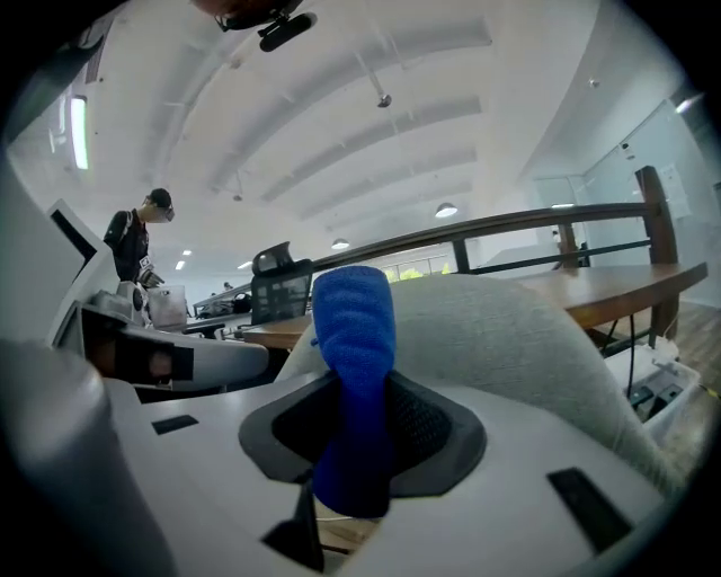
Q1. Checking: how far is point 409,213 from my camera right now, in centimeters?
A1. Depth: 537.0 cm.

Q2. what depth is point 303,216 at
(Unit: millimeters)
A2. It's 4940 mm away.

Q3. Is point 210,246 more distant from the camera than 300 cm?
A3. yes

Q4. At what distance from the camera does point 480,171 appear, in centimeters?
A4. That's 315.0 cm.

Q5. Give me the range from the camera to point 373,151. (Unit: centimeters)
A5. 303.7 cm, roughly.

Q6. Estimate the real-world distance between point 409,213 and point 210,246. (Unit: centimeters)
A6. Around 652.8 cm, point to point.

